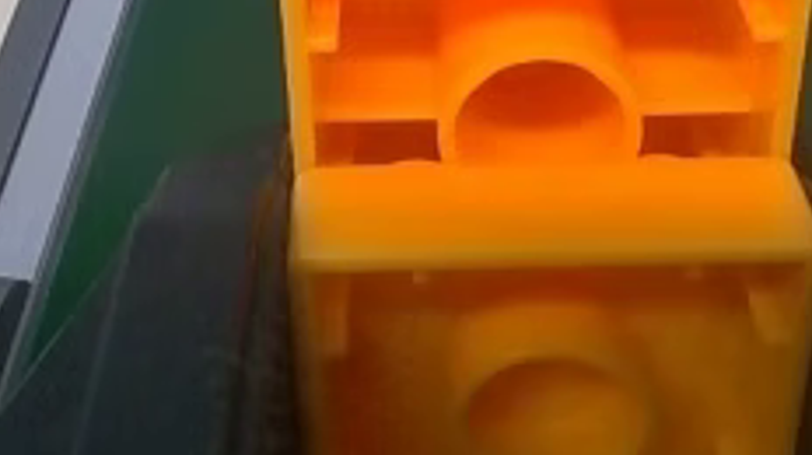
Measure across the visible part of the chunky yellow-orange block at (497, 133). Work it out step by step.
Physical size ≈ 3.2 cm
Opposite edges: (296, 138), (789, 127)
Size in pixels = √((789 - 296)² + (138 - 127)²) = 493 px
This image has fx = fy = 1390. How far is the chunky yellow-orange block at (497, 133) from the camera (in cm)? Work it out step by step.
Distance from the camera = focal length × physical size / size in pixels = 1390 × 3.2 / 493 = 9.0 cm
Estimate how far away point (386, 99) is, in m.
0.089
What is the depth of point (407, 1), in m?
0.091
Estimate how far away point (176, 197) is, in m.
0.088
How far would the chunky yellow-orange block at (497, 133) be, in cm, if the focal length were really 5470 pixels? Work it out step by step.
Distance from the camera = focal length × physical size / size in pixels = 5470 × 3.2 / 493 = 35.5 cm
